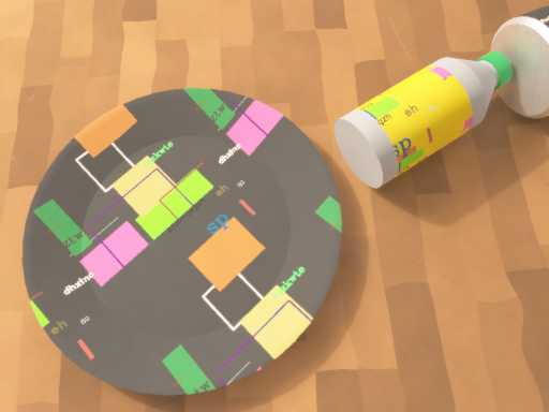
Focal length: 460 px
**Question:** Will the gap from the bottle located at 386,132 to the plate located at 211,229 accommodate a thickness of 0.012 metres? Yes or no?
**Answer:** Yes

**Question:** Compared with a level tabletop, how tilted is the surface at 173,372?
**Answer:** 22°

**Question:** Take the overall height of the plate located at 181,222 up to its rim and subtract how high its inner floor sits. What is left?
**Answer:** 0.015 metres

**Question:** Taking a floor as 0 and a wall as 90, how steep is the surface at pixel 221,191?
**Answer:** 0°

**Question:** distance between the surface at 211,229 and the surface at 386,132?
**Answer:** 0.159 metres

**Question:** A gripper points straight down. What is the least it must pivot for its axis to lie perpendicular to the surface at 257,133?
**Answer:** 21°

